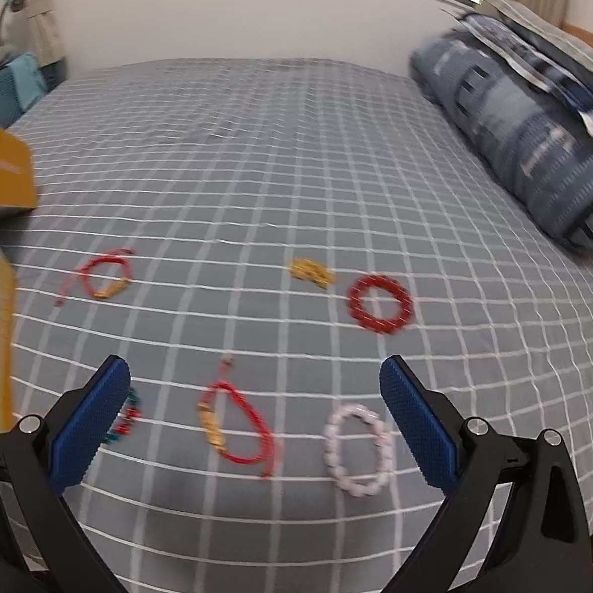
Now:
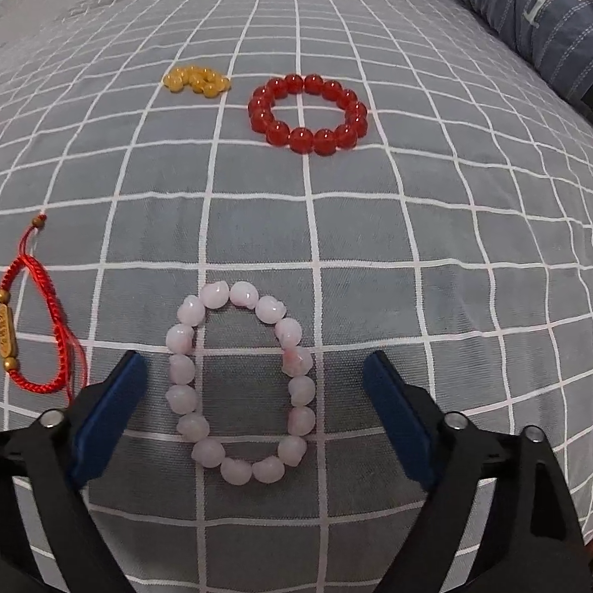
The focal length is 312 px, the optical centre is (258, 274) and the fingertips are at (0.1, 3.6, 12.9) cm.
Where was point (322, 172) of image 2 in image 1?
[389, 344]
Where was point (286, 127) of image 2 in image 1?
[371, 317]
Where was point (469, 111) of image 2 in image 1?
[471, 288]
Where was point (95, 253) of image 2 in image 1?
[273, 386]
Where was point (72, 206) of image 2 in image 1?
[250, 355]
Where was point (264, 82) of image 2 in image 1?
[353, 279]
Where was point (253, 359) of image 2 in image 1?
[362, 439]
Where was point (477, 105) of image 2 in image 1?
[477, 281]
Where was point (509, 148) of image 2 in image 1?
[494, 311]
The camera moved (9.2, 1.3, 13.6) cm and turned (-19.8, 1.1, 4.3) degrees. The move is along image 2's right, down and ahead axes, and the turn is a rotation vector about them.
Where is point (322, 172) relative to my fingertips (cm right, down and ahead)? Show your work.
Match in image 1: (389, 344)
Lens distortion: too large to triangulate
Depth: about 15.4 cm
Right of the camera: about 3.3 cm
Down from the camera: about -5.3 cm
Offset = (right, down, depth) - fingertips = (3.3, -5.3, 15.4) - (0.1, 3.6, 12.9) = (3.2, -8.9, 2.5) cm
Between the fingers? no
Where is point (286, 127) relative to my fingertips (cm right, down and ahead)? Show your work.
Match in image 1: (371, 317)
Lens distortion: too large to triangulate
Depth: about 15.8 cm
Right of the camera: about 1.5 cm
Down from the camera: about -8.1 cm
Offset = (right, down, depth) - fingertips = (1.5, -8.1, 15.8) - (0.1, 3.6, 12.9) = (1.4, -11.7, 2.9) cm
Between the fingers? no
